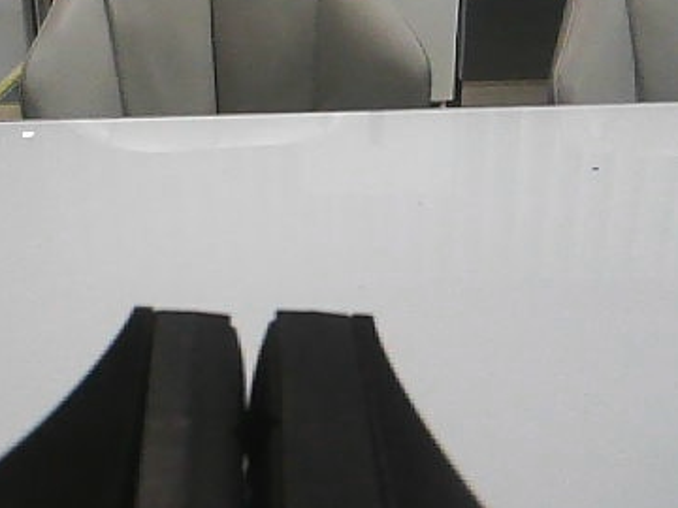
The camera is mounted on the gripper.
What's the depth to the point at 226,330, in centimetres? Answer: 11.0 centimetres
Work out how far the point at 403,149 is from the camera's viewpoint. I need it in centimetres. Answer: 80.7 centimetres
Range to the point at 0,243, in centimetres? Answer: 62.3 centimetres
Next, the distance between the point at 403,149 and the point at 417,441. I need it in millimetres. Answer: 727 millimetres
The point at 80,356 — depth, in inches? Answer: 19.5 inches
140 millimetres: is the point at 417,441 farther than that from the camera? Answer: no
